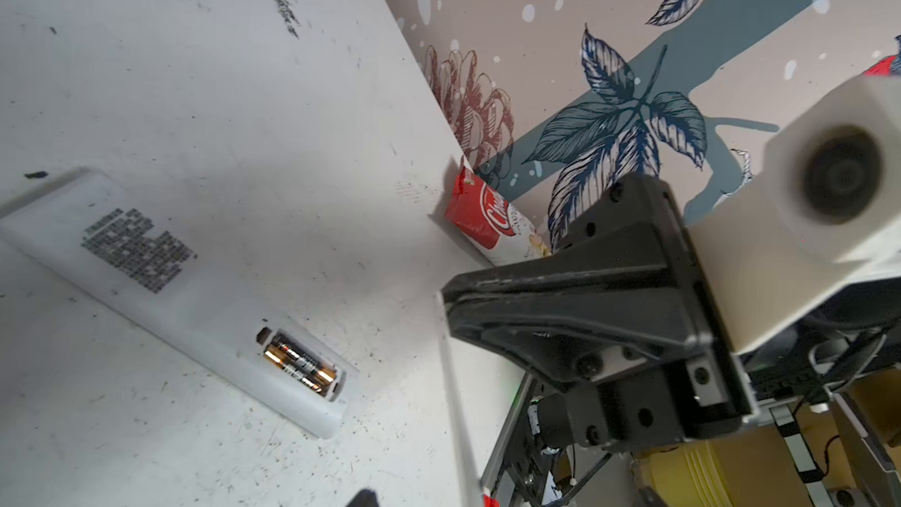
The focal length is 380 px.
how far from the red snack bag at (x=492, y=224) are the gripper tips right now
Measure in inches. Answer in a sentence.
The straight-line distance between the gripper tips and the red snack bag is 17.4 inches.
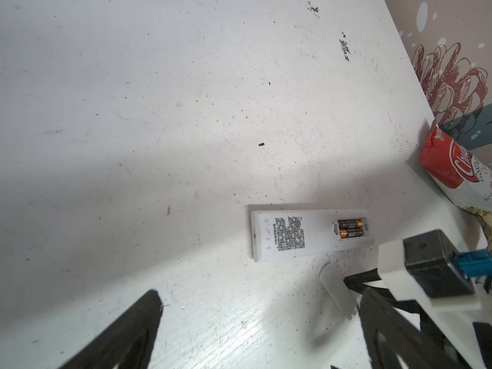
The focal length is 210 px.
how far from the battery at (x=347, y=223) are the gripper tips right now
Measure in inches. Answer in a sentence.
The straight-line distance between the gripper tips and the battery at (x=347, y=223) is 8.2 inches.
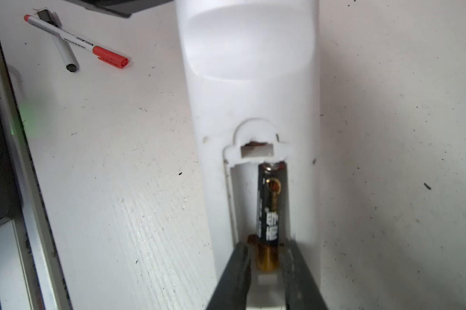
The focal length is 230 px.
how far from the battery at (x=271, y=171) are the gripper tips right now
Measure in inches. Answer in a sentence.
The straight-line distance between the gripper tips and the battery is 1.3 inches.
